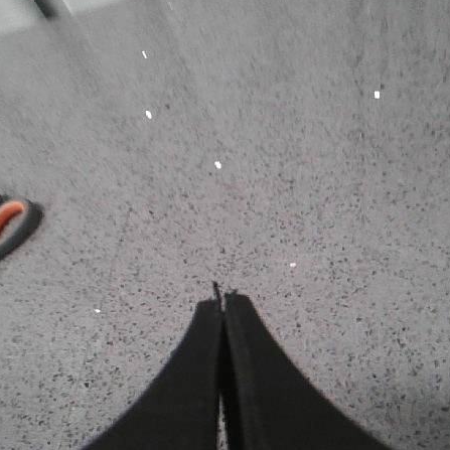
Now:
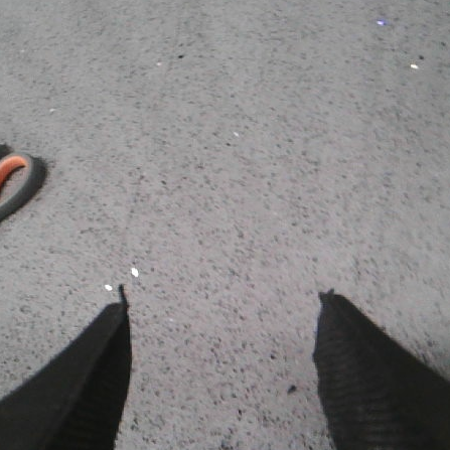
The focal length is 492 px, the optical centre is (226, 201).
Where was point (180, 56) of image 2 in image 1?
[167, 106]
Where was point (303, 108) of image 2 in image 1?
[278, 137]
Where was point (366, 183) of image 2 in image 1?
[338, 194]
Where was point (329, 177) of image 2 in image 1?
[303, 192]
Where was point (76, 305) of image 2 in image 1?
[66, 330]
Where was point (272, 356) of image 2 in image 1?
hidden
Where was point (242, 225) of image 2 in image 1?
[223, 241]
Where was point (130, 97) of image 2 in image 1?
[121, 143]
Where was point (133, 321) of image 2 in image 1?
[120, 339]
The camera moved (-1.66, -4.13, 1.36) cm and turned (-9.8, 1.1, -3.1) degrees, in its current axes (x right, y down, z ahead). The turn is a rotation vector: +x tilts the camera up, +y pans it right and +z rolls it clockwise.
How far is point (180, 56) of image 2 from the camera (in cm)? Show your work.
Same point in image 1: (167, 106)
Lens distortion: small
Corrected for the turn = (167, 106) rotated by (9.8, -1.1, 3.1) degrees = (162, 11)
Disparity in y = 11 - 56 = -45 px
Pixels from centre = 11 - 201 = -190 px
Depth = (focal length * move down - pixels from centre * move ahead) / disparity = (492 * (-4.13) - (-190) * 1.36) / (-45) = (-2031.96 - (-258.4)) / (-45) = -1773.56 / (-45) = 39.4 cm
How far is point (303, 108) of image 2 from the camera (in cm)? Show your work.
Same point in image 1: (278, 137)
Lens distortion: small
Corrected for the turn = (278, 137) rotated by (9.8, -1.1, 3.1) degrees = (276, 52)
Disparity in y = 52 - 108 = -56 px
Pixels from centre = 52 - 201 = -149 px
Depth = (focal length * move down - pixels from centre * move ahead) / disparity = (492 * (-4.13) - (-149) * 1.36) / (-56) = (-2031.96 - (-202.64)) / (-56) = -1829.32 / (-56) = 32.7 cm
